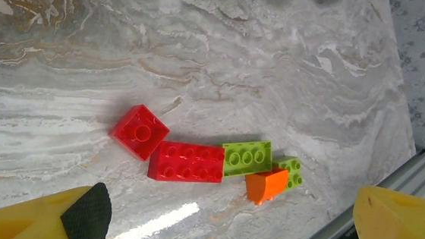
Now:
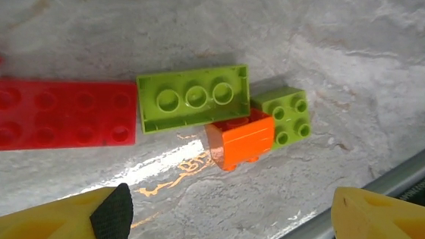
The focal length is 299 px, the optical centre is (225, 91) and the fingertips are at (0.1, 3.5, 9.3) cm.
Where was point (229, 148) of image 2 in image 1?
[268, 186]
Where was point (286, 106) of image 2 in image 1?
[290, 165]
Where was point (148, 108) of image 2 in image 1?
[225, 162]
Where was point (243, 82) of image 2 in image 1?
[268, 151]
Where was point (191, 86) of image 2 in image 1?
[245, 151]
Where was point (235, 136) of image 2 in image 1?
[271, 179]
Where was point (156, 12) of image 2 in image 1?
[227, 109]
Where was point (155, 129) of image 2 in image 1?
[228, 175]
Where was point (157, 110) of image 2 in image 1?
[229, 164]
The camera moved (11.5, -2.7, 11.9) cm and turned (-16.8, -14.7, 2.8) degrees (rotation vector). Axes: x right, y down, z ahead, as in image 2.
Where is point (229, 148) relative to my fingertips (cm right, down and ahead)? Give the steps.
In image 1: (268, 186)
Lens distortion: small
With the camera's turn undone = (268, 186) rotated by (16.8, 14.7, -2.8) degrees = (350, 94)
Disparity in x = 350 - 229 = 121 px
Pixels from centre = 350 - 225 = 125 px
Depth = (focal length * move right - pixels from centre * move ahead) / disparity = (299 * 11.5 - 125 * 11.9) / 121 = (3438.5 - 1487.5) / 121 = 1951 / 121 = 16.1 cm
Right of the camera = (x - centre x) * depth / focal length = (229 - 225) * 16.1 / 299 = 0.2 cm
Down from the camera = (y - centre y) * depth / focal length = (148 - 91) * 16.1 / 299 = 3.1 cm
Offset = (right, down, depth) - fingertips = (0.2, 3.1, 16.1) - (0.1, 3.5, 9.3) = (0.1, -0.4, 6.8) cm
Is that point where the fingertips would close? no
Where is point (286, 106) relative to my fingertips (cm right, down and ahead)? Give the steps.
In image 1: (290, 165)
Lens distortion: small
With the camera's turn undone = (290, 165) rotated by (16.8, 14.7, -2.8) degrees = (376, 73)
Disparity in x = 376 - 286 = 90 px
Pixels from centre = 376 - 225 = 151 px
Depth = (focal length * move right - pixels from centre * move ahead) / disparity = (299 * 11.5 - 151 * 11.9) / 90 = (3438.5 - 1796.9) / 90 = 1641.6 / 90 = 18.2 cm
Right of the camera = (x - centre x) * depth / focal length = (286 - 225) * 18.2 / 299 = 3.7 cm
Down from the camera = (y - centre y) * depth / focal length = (106 - 91) * 18.2 / 299 = 0.9 cm
Offset = (right, down, depth) - fingertips = (3.7, 0.9, 18.2) - (0.1, 3.5, 9.3) = (3.6, -2.6, 8.9) cm
Is that point where the fingertips would close? no
